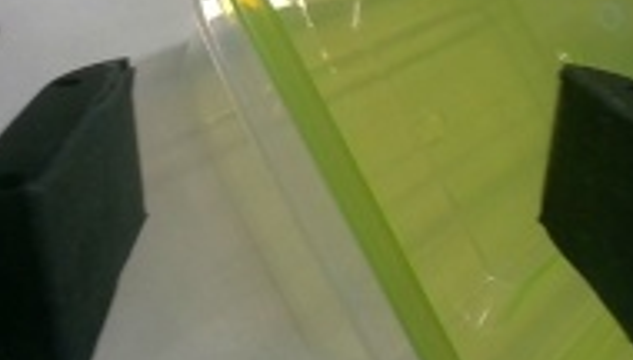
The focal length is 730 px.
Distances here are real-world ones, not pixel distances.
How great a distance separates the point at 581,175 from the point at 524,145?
0.096 meters

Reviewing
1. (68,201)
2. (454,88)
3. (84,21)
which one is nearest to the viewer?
(68,201)

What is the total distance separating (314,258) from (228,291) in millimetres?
23

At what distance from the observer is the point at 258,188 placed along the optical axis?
159 millimetres

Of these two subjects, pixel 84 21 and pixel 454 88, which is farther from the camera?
pixel 454 88

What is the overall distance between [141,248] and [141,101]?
0.031 metres

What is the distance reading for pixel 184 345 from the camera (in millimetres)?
140

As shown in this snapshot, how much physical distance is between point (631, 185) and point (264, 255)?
3.19 inches

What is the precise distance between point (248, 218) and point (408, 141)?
0.161 ft

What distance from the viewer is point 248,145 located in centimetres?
16.0

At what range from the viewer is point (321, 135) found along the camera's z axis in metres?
0.111

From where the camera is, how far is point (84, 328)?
0.279 ft

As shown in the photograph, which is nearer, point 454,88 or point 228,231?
point 228,231

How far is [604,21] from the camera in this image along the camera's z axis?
0.662ft

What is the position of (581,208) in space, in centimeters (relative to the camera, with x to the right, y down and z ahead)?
(3.9, 0.4, 11.0)

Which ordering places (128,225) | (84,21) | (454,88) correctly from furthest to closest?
(454,88)
(84,21)
(128,225)

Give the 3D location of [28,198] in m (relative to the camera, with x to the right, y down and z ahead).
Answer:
(-0.028, 0.002, 0.070)

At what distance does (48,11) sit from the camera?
0.467 ft

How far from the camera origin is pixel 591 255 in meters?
0.106

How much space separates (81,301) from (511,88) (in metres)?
0.148

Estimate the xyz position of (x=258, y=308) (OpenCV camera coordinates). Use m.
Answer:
(-0.012, 0.026, 0.151)

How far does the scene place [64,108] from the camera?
0.289ft
